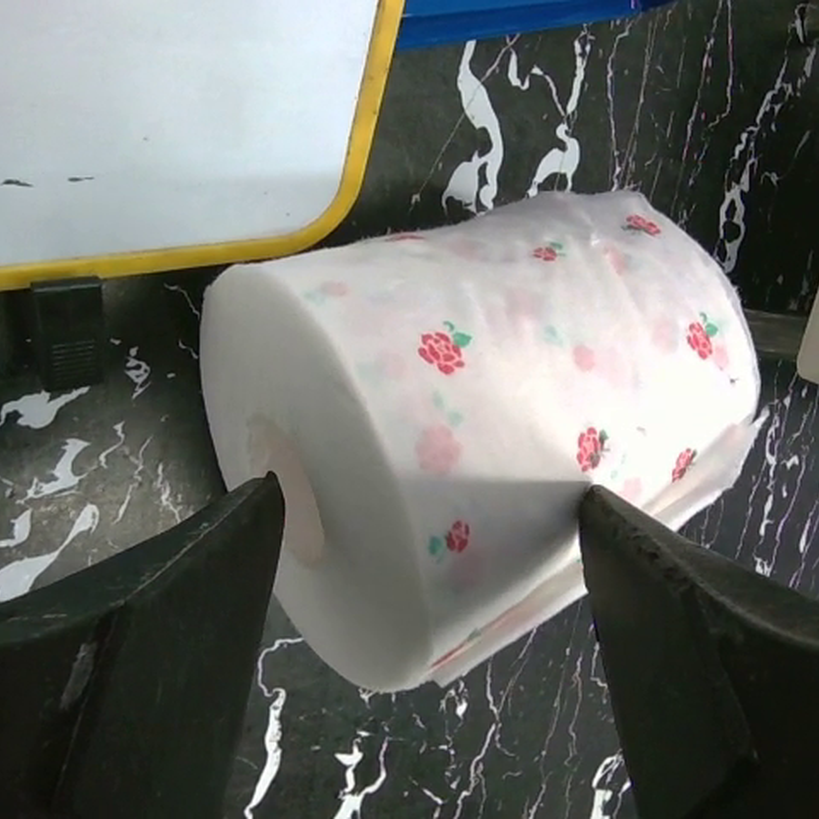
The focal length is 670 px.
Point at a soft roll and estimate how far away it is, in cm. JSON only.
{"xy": [490, 384], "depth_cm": 13.1}
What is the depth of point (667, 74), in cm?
28.1
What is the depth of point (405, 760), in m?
0.287
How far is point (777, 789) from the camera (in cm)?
6.6
